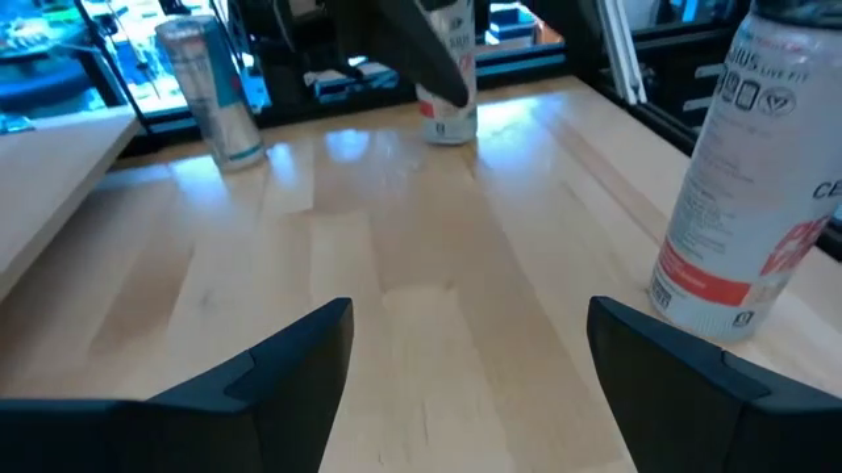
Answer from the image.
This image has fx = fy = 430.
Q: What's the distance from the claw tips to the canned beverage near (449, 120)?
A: around 319 millimeters
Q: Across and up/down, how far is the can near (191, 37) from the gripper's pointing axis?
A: 205 millimeters to the left, 95 millimeters up
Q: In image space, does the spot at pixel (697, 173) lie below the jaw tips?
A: no
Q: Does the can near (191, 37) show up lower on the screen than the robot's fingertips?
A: no
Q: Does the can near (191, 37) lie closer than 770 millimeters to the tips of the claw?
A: yes
